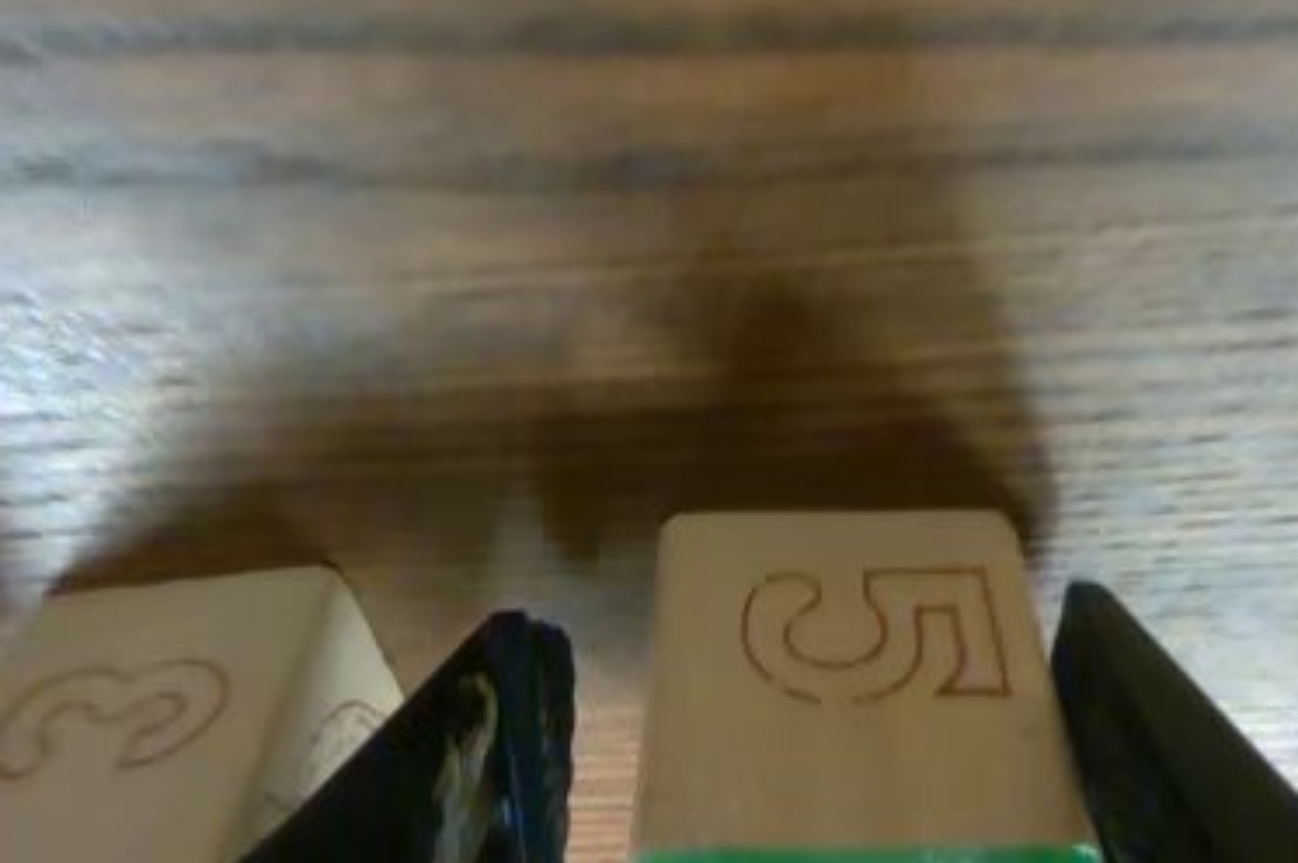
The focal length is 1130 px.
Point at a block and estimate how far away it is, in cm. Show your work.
Location: (854, 739)
Endpoints: (652, 702), (1052, 702)
Size in the image = 1052 - 652 = 400 px
True size ≈ 2.8 cm
Depth = focal length * true size / size in the image = 1130 * 2.8 / 400 = 7.9 cm
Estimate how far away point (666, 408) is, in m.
0.091
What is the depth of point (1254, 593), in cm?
10.2
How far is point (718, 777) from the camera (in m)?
0.075
